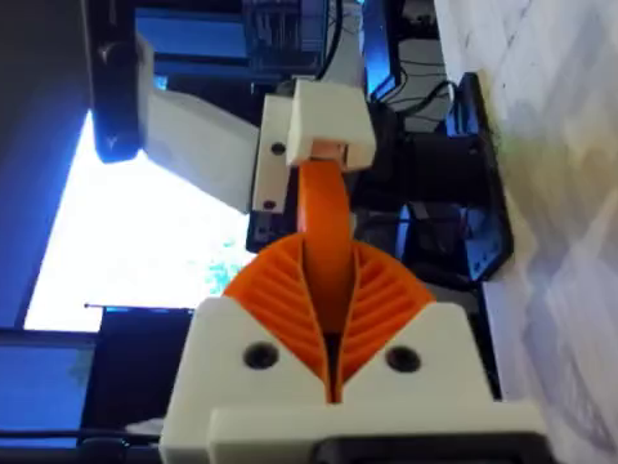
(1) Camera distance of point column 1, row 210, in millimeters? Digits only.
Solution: 2393
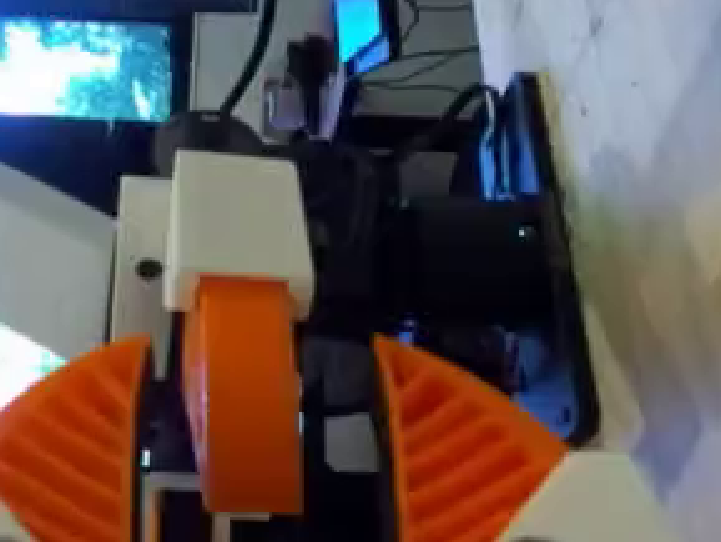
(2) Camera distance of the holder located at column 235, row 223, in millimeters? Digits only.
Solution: 217
